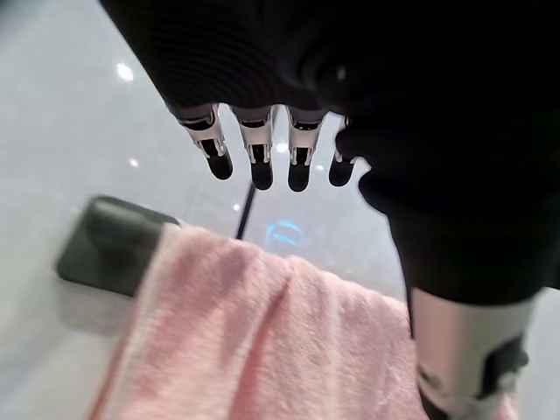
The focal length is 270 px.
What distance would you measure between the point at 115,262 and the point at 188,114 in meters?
0.157

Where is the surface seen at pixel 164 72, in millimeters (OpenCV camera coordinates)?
(-32, -41, 73)

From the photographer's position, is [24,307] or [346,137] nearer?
[346,137]

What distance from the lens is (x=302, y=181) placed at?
0.175m

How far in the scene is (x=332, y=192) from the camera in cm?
33.4

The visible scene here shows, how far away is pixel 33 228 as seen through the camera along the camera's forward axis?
19.2cm

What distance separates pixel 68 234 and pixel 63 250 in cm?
1.3

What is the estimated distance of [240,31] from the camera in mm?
60

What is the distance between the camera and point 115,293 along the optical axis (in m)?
0.201

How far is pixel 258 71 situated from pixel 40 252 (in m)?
0.208

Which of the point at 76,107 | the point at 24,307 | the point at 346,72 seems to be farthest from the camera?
the point at 76,107

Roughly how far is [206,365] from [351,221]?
22.2 cm

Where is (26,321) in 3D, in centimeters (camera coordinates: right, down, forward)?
(-16.5, 6.1, 17.5)

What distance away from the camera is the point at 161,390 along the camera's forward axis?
17.0 cm

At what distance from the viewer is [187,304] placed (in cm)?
19.4

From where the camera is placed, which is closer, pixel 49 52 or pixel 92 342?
pixel 92 342

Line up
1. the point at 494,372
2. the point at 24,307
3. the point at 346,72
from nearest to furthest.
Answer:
the point at 346,72, the point at 494,372, the point at 24,307

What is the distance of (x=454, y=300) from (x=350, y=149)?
44mm

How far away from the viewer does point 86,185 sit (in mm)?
216

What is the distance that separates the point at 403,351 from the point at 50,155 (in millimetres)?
317

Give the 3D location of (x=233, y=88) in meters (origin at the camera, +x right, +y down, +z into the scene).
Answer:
(-0.015, -0.039, 0.079)

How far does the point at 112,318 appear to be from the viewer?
7.71 inches
